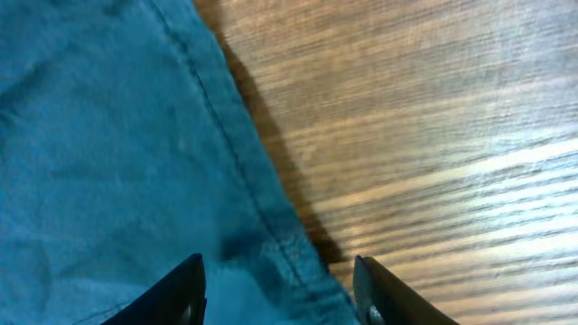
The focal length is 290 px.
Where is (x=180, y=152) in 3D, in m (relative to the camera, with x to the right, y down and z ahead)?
(-0.035, -0.003, 0.097)

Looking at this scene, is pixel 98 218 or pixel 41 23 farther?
pixel 98 218

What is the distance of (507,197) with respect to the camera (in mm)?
89

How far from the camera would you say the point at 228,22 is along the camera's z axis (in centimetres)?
8.4

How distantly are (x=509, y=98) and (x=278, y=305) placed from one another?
10.2cm

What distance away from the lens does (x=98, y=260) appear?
4.56 inches

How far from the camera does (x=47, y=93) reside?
0.096 meters

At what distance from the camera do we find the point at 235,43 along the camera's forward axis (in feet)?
0.282

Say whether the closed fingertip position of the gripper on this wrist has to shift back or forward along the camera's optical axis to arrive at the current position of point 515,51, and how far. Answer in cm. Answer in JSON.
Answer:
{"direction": "back", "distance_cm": 1.8}

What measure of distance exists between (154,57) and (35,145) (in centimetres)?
5.8

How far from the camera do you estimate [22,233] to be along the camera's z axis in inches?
4.60

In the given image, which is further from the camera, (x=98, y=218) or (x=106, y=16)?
(x=98, y=218)

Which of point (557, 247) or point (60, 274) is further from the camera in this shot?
point (60, 274)

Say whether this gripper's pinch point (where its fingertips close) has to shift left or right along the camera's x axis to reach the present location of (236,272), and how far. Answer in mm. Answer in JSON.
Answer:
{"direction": "left", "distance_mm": 18}

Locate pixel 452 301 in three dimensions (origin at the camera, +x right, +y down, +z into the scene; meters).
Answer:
(0.060, 0.050, 0.104)

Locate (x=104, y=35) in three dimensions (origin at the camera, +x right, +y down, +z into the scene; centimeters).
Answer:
(-5.5, -3.8, 8.7)

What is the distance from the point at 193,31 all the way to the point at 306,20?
33 mm

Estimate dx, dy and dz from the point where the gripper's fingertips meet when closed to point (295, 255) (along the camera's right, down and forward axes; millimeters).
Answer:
(4, -2, 8)

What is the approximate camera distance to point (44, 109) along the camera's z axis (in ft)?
0.322

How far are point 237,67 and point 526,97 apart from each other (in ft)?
0.269

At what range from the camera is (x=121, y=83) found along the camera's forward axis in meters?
0.092

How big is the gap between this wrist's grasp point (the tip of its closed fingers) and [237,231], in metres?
0.021

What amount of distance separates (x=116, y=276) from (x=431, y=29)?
141mm

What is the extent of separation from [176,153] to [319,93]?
0.051 m

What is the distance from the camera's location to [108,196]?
10.6 centimetres
